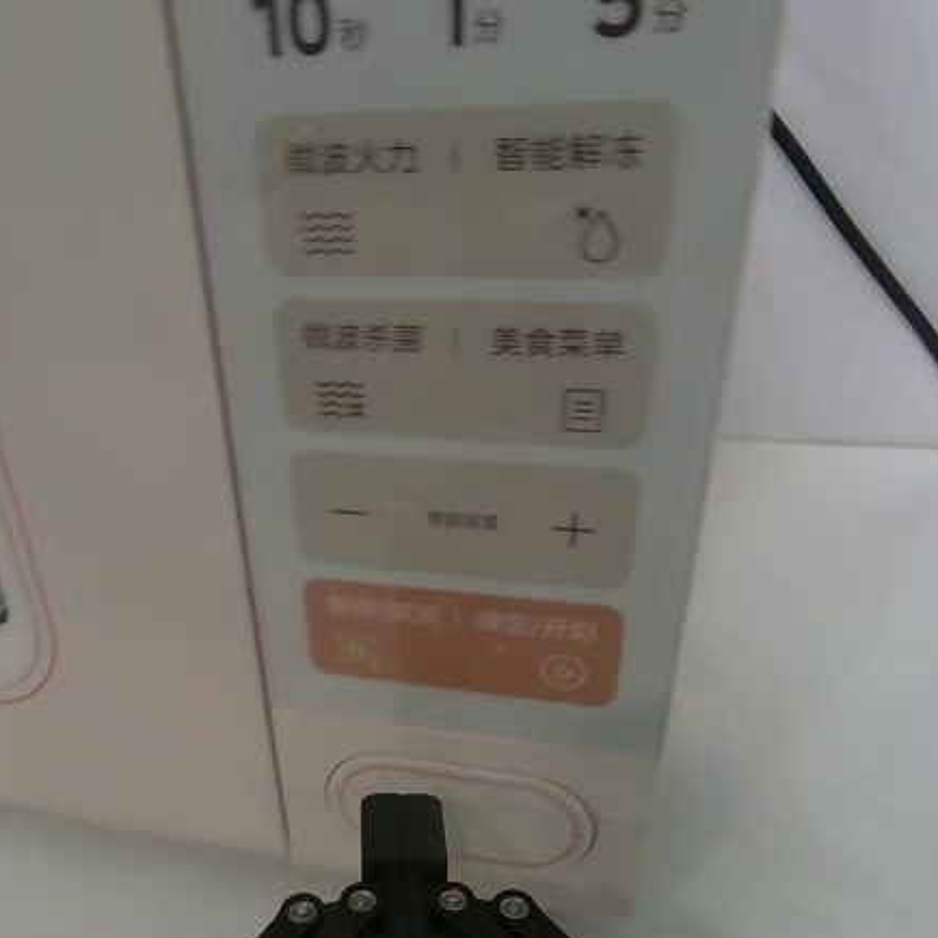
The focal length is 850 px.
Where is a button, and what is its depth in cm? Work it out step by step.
Pixel: (534, 524)
Edges: (296, 510), (635, 530)
Size in the image = √((635 − 296)² + (530 − 510)²) = 340 px
Physical size ≈ 5.9 cm
Depth = focal length × physical size ÷ size in the image = 850 × 5.9 ÷ 340 = 14.8 cm
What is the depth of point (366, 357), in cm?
13.7
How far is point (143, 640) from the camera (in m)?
0.184
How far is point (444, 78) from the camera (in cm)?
11.4
